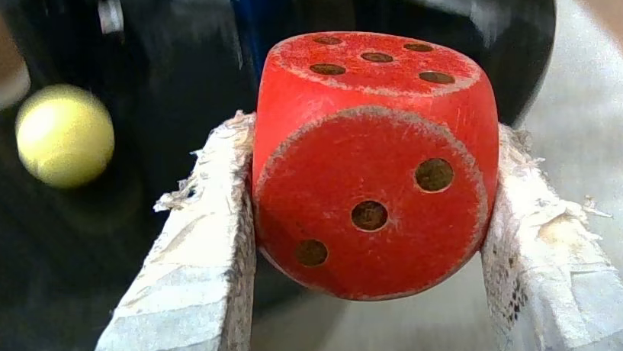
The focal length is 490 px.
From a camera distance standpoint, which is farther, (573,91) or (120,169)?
(573,91)

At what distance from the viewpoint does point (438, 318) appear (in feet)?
2.40

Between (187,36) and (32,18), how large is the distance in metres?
0.18

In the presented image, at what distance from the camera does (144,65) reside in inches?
18.27

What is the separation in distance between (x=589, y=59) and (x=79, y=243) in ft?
3.61

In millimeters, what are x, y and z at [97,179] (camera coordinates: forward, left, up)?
(381, 166, -3)

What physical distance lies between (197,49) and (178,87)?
0.181 feet

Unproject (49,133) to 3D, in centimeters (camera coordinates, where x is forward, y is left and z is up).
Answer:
(34.0, 18.1, 2.9)

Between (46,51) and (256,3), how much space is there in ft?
0.71

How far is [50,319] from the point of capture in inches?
12.37

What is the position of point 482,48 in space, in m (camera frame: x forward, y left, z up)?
(0.444, -0.158, 0.117)

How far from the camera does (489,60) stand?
0.43 m

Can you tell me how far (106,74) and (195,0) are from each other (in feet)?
0.43

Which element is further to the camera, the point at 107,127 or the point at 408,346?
the point at 408,346

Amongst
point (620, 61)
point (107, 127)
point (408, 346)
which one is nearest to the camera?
point (107, 127)

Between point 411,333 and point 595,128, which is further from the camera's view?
point 595,128

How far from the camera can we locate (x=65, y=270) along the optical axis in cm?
33.5

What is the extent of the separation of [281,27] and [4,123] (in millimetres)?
265

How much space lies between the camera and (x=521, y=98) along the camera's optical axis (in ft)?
1.32

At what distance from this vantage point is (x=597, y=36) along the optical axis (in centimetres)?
110.1

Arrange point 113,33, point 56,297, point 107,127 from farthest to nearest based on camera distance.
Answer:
1. point 113,33
2. point 107,127
3. point 56,297

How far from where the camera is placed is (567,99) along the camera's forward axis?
98.9 centimetres

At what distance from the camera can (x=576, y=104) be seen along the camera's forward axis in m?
0.98
